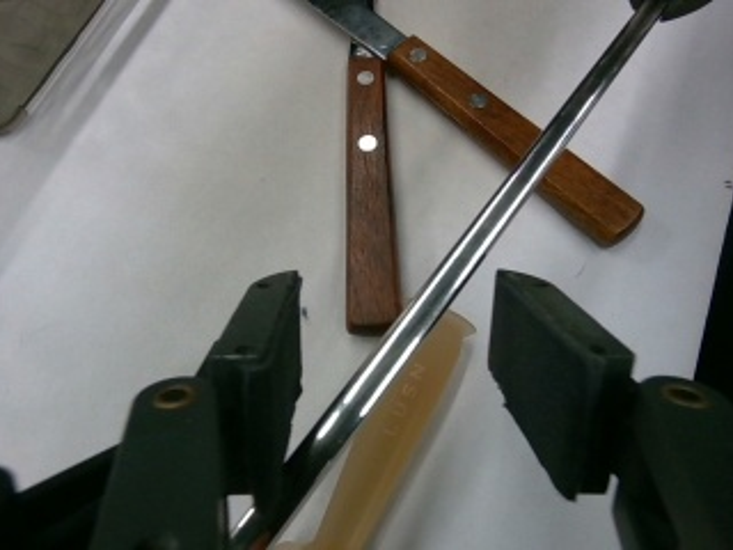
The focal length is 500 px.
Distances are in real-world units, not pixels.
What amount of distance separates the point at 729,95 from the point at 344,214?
0.136 m

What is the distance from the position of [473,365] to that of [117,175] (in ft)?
0.453

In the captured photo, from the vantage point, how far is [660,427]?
58 mm

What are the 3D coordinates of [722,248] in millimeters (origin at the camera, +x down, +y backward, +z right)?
(-9, -163, 116)

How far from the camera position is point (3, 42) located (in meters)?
0.169

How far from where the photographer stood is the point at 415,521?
0.131 metres

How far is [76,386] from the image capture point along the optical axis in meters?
0.150

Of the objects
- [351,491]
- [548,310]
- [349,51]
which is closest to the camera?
[548,310]

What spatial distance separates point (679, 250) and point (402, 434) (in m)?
0.101

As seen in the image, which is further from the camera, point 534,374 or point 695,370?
point 695,370

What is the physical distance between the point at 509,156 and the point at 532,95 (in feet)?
0.109

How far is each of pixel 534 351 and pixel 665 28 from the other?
165 millimetres

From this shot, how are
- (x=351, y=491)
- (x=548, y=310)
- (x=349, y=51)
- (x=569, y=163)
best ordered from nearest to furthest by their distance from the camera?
(x=548, y=310) < (x=351, y=491) < (x=569, y=163) < (x=349, y=51)

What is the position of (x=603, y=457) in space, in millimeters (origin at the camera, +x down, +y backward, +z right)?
(25, -69, 33)

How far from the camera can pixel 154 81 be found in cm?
18.9

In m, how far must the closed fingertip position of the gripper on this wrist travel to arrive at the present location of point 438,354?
0.028

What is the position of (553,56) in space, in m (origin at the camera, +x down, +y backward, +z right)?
(-0.079, -0.180, 0.067)

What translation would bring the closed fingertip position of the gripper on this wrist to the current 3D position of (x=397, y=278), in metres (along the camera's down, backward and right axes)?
(-0.007, -0.033, 0.002)

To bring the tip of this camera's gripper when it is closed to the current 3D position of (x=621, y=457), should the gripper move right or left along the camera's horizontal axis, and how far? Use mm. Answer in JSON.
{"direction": "right", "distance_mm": 27}

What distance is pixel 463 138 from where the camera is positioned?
0.559 feet

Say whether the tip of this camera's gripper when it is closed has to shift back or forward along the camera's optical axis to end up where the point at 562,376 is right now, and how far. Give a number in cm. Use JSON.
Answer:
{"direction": "back", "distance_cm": 4.3}

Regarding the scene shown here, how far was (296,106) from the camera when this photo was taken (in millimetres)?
180

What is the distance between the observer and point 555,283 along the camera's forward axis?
0.151 metres

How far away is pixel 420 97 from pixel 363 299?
0.266 feet

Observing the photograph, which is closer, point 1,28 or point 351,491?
point 351,491

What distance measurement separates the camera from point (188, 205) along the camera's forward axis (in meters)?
0.169

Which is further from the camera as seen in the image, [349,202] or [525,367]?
[349,202]
